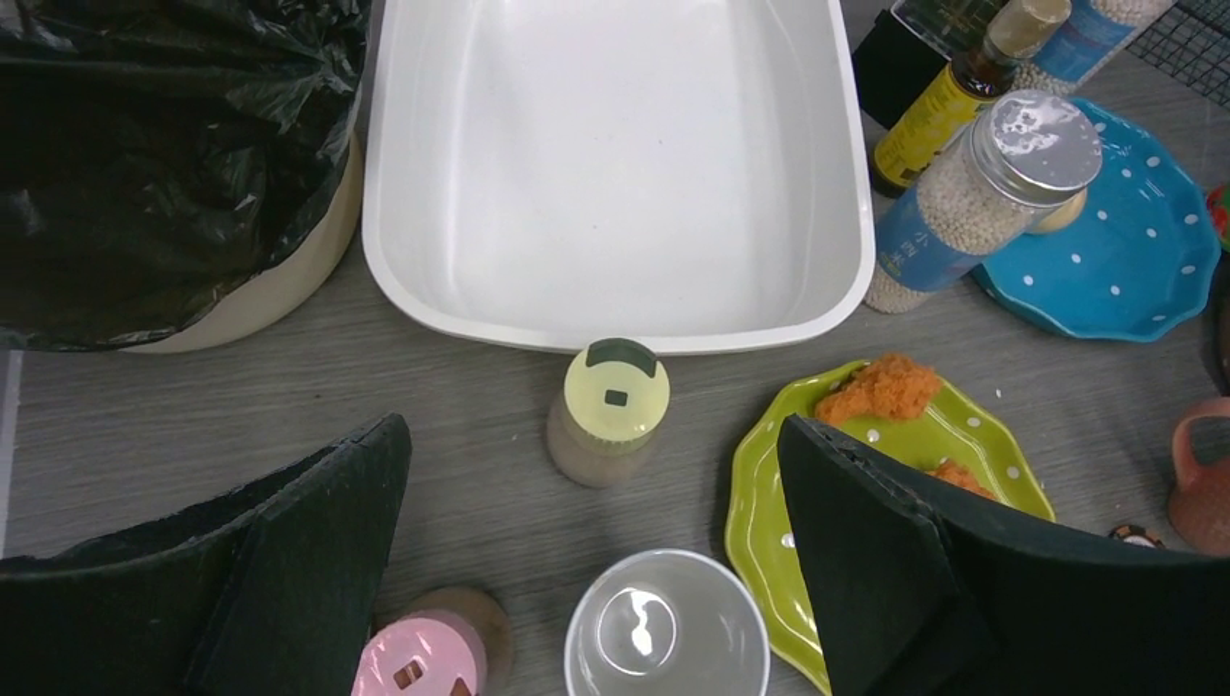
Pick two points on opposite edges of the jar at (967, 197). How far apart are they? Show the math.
Physical span ≈ 5.6 cm
Endpoints: (939, 157), (1002, 245)
Apparent span = sqrt((1002 - 939)^2 + (245 - 157)^2) = 108 px
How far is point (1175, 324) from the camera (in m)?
0.41
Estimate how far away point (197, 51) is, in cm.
18.9
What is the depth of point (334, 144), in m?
0.27
